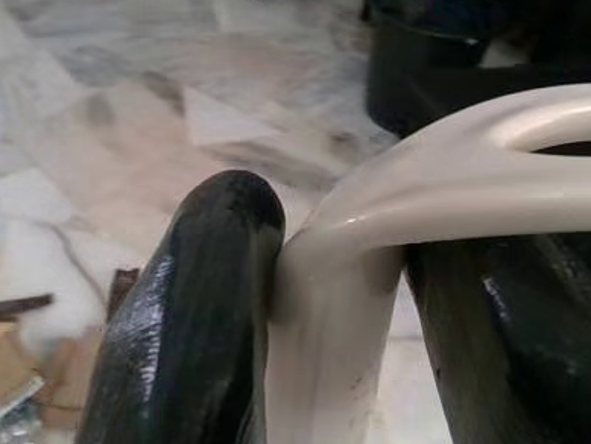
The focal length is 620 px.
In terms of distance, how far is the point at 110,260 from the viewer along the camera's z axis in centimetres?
100.5

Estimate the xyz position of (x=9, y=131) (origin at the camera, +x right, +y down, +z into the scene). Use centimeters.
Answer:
(-58.5, -18.5, 123.0)

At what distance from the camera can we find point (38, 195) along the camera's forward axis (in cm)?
110.3

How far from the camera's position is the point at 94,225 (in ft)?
3.471

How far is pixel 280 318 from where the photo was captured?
0.093m

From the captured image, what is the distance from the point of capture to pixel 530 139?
71 mm

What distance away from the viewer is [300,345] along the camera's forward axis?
0.095 m

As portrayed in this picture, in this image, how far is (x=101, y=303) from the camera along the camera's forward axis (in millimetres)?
944

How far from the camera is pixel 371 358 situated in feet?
0.334

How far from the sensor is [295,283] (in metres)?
0.087

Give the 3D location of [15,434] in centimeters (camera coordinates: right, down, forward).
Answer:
(-35.1, 26.5, 76.5)

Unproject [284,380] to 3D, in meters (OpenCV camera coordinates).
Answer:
(-0.002, 0.026, 0.100)
